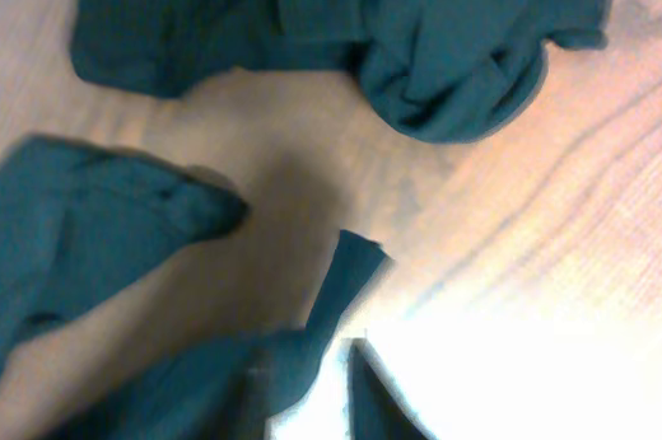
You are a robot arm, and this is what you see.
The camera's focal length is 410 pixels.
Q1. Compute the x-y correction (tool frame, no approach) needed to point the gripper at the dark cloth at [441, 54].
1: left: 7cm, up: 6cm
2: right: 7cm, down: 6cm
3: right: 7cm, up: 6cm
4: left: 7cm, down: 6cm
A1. 3

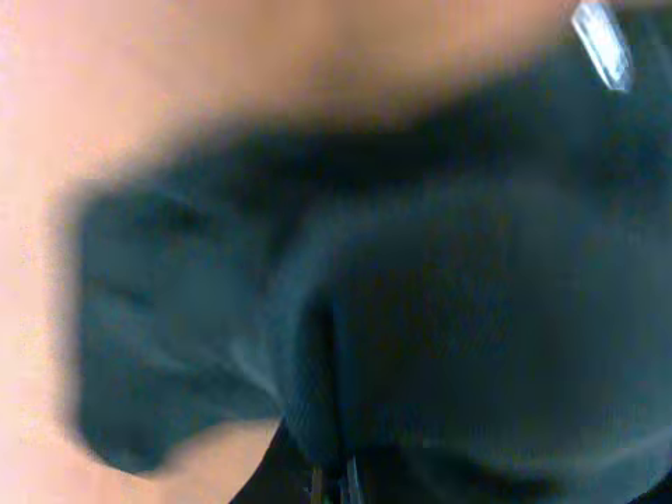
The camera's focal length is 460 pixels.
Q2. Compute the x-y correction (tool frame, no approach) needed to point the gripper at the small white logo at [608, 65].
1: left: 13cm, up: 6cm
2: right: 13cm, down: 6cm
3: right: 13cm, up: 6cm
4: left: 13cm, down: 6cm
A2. 3

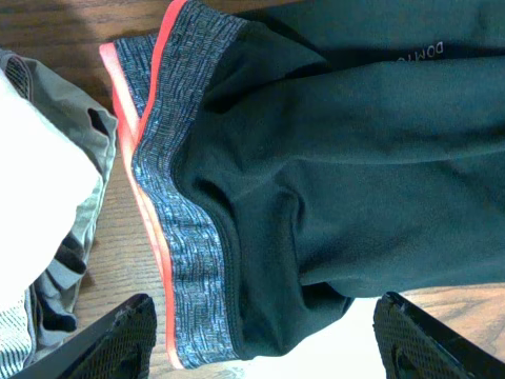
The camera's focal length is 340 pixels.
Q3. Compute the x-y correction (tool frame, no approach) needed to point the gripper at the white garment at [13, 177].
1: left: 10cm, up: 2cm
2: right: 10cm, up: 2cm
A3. 1

